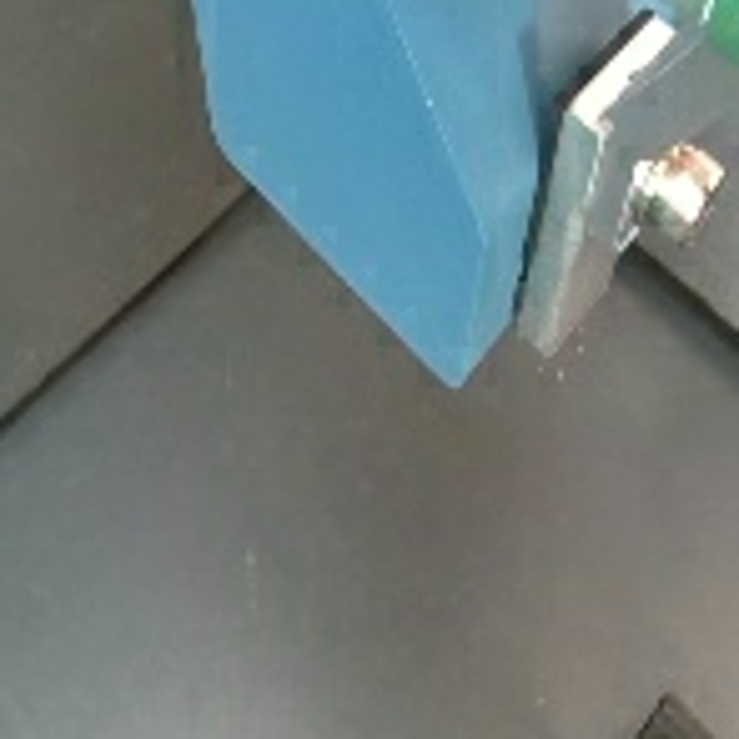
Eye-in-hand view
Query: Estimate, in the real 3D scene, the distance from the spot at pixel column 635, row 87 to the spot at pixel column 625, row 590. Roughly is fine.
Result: 19 centimetres.
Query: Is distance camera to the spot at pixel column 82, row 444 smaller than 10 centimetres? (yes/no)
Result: No.
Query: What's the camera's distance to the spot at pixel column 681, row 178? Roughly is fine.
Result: 10 centimetres.
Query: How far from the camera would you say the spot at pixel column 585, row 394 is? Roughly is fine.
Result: 30 centimetres.
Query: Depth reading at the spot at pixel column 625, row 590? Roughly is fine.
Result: 27 centimetres.
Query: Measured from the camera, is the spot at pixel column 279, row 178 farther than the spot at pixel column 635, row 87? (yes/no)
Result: Yes.
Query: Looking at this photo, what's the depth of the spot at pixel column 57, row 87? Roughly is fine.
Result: 27 centimetres.
